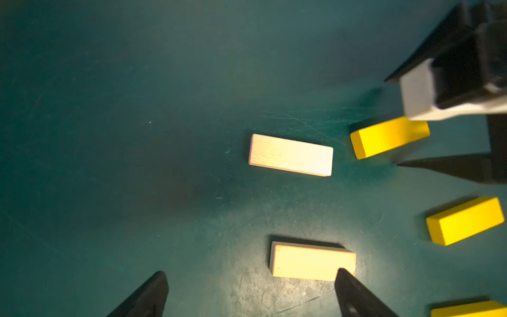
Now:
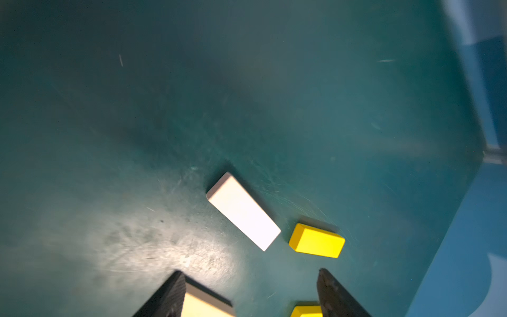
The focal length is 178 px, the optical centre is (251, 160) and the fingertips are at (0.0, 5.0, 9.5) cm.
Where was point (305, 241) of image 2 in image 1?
[367, 143]
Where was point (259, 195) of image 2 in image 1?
[292, 136]
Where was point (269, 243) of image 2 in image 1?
[330, 166]
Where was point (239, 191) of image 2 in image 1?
[272, 141]
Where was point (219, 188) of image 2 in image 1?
[251, 149]
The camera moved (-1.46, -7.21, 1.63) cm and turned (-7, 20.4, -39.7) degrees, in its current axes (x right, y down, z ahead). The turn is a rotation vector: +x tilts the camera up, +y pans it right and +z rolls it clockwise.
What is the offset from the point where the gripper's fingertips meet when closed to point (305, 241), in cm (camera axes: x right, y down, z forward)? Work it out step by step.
Match in image 1: (367, 143)
Lens distortion: small, but non-square pixels can throw off triangulation
Depth by eye ≈ 21.7 cm
Right of the camera ≈ 6.5 cm
Down from the camera ≈ 9.2 cm
Offset = (right, down, depth) - fingertips = (6.5, 9.2, 21.7) - (0.0, 5.0, 9.5) = (6.5, 4.2, 12.2) cm
Would closing now pinch that exact spot? no
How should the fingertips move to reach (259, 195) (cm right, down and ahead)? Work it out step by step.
Match in image 1: (292, 136)
Lens distortion: small
Corrected for the turn = (292, 136) rotated by (7, -20.4, 39.7) degrees = (246, 127)
Shift in y = 127 - 195 = -68 px
Pixels from centre = 127 - 160 = -33 px
Depth = (focal length * move down - pixels from centre * move ahead) / shift = (178 * (-7.21) - (-33) * 1.63) / (-68) = (-1283.38 - (-53.79)) / (-68) = -1229.59 / (-68) = 18.1 cm
Right of the camera ≈ 0.8 cm
Down from the camera ≈ 3.4 cm
Offset = (right, down, depth) - fingertips = (0.8, 3.4, 18.1) - (0.0, 5.0, 9.5) = (0.8, -1.6, 8.6) cm
Would closing now pinch that exact spot? no
